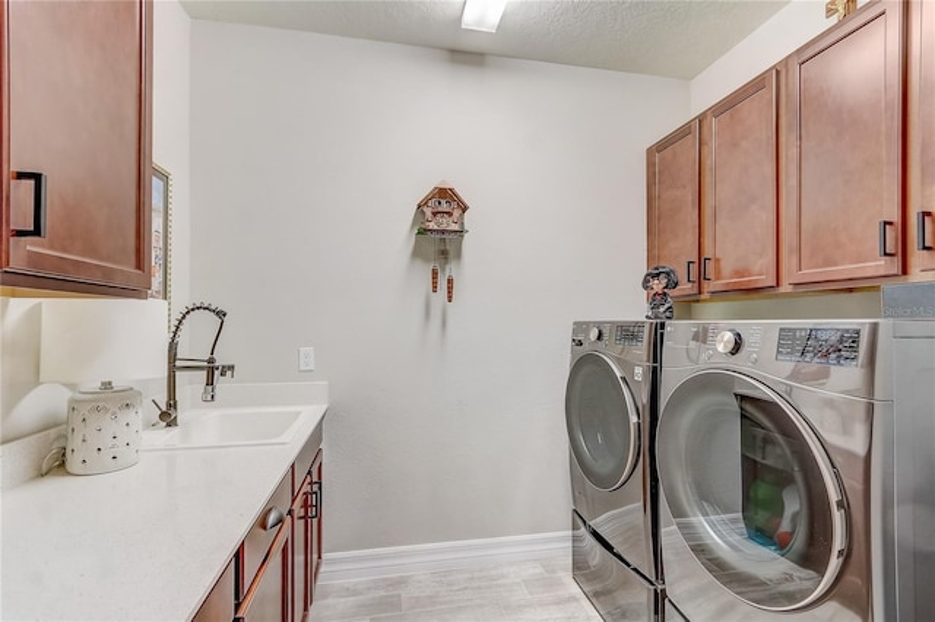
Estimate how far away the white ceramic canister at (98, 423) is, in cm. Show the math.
Edges: (103, 382), (102, 474)
Physical size: about 25.1 cm
Apparent size = sqrt((103 - 102)^2 + (474 - 382)^2) = 92 px
Focal length: about 450 px
Depth = focal length * physical size / apparent size = 450 * 25.1 / 92 = 122.8 cm
